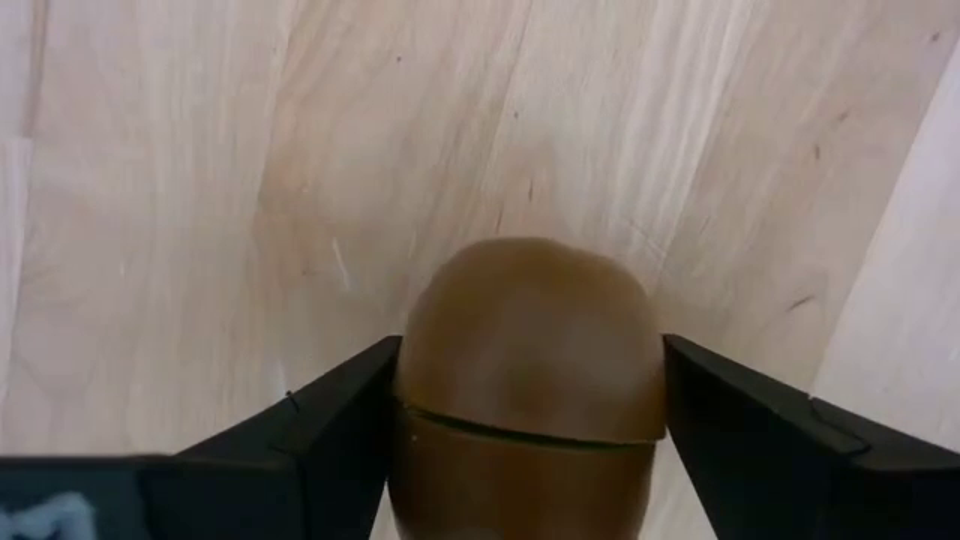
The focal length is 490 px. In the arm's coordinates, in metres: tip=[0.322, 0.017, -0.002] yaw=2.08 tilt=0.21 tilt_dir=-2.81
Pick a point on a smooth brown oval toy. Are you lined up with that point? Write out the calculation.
Smooth brown oval toy: pixel (528, 387)
Going straight down, the gripper lands at: (526, 355)
Error right in the picture ≈ -0.004 m
Error up in the picture ≈ 0.006 m (measured parallel to the ground, though from here the point appears below the landing spot)
Picture right, in the arm's axes = (cos(yaw), sin(yaw)) = (cos(2.08), sin(2.08)) = (-0.487, 0.873)
Picture up, in the arm's axes = (-sin(yaw), cos(yaw)) = (-0.873, -0.487)
Move = error right · picture right + error up · picture up = -0.004 · (-0.487, 0.873) + 0.006 · (-0.873, -0.487) = (-0.003, -0.006) m
Target = tip + move = (0.322, 0.017) + (-0.003, -0.006) = (0.319, 0.011) m
Length of the move = √((-0.003)² + (-0.006)²) = 0.007 m
Lined up (within 0.02 m)? 0.007 < 0.02, so yes
